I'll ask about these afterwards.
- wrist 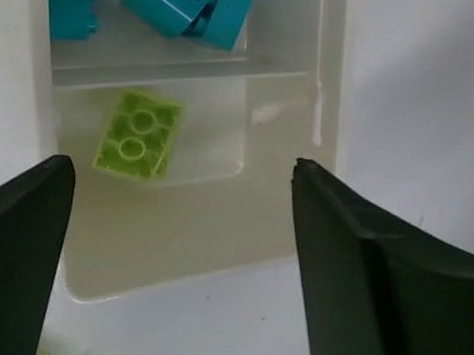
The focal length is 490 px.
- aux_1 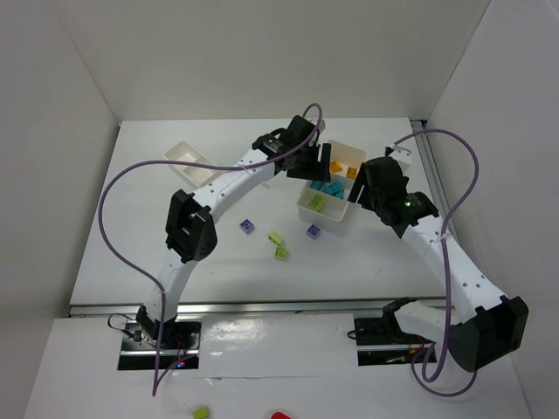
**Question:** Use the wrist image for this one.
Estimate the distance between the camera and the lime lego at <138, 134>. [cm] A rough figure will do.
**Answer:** 27 cm.

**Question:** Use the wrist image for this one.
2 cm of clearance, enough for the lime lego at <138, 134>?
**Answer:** Nope.

